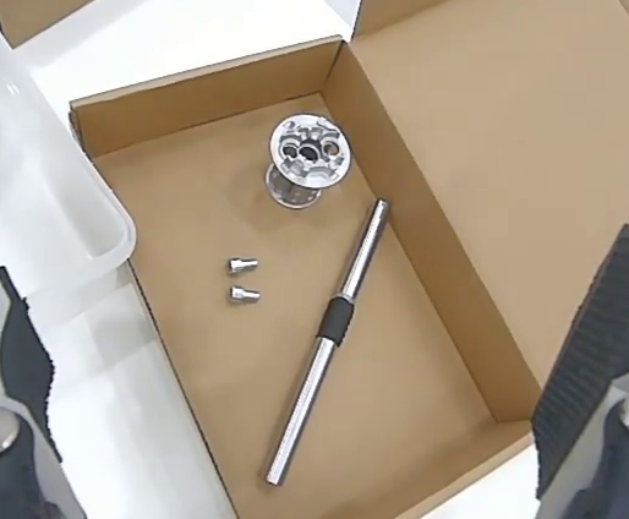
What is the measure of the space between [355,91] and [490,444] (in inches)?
10.67

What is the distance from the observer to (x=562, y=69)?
1.423ft

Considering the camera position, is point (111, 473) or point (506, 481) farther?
point (506, 481)

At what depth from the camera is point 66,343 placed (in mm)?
384

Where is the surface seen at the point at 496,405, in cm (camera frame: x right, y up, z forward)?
(12.9, -10.9, 43.4)

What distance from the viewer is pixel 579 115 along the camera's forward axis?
43.0 cm

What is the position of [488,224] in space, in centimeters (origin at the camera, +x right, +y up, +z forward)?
(12.0, 2.1, 41.5)

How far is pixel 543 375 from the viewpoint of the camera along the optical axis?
0.393 meters

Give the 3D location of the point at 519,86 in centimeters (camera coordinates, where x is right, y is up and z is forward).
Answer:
(15.3, 12.7, 43.3)

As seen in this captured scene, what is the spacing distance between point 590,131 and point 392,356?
0.225 metres

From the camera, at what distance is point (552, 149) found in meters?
0.426

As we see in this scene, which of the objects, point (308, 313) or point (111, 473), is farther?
point (308, 313)

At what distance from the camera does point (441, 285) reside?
0.441m

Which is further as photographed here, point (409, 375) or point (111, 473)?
point (409, 375)

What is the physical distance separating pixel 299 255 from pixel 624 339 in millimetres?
361

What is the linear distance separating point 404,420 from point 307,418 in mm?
72

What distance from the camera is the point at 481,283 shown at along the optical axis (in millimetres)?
407

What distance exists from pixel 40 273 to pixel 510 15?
1.280 feet

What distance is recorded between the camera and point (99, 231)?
38.2 centimetres

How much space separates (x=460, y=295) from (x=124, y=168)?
25.9cm

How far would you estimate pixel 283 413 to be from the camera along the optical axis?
406mm
